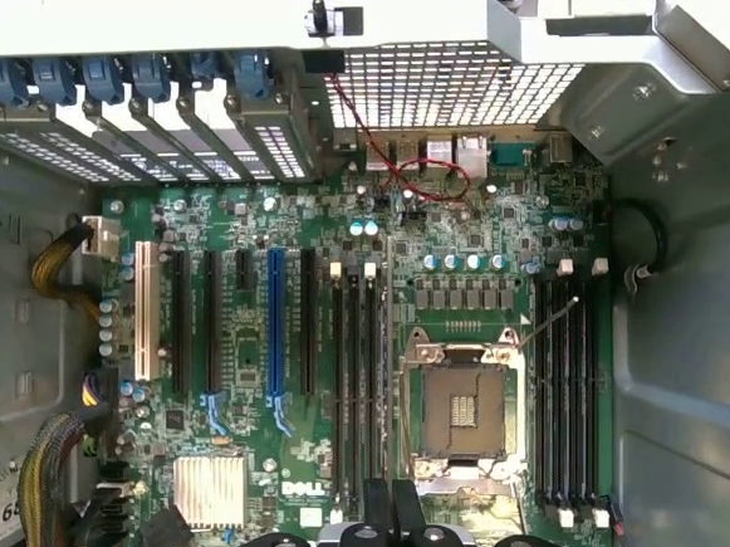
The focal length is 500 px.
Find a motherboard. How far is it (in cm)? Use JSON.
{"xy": [309, 340], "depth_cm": 30.6}
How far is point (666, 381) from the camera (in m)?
0.251
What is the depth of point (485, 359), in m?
0.307
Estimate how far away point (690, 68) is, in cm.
17.0
